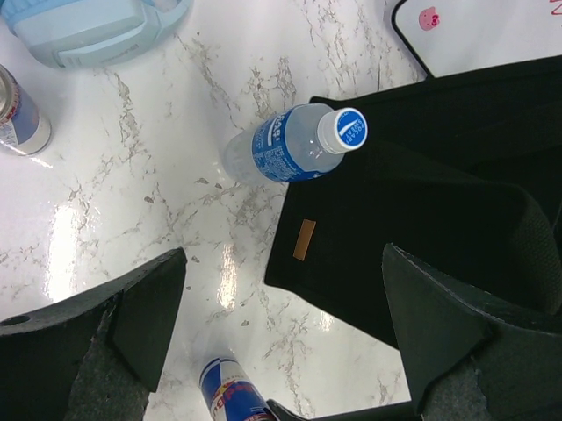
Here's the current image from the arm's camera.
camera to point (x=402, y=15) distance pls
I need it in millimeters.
476 mm.
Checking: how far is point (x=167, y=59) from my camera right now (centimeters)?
It's 38.0 cm away.
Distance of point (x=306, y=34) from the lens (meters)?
Maybe 0.454 m.
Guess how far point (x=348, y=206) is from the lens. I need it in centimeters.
Roughly 36.8 cm from the viewpoint.
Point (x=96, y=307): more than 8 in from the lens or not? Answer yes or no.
no
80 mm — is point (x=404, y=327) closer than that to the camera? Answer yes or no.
no
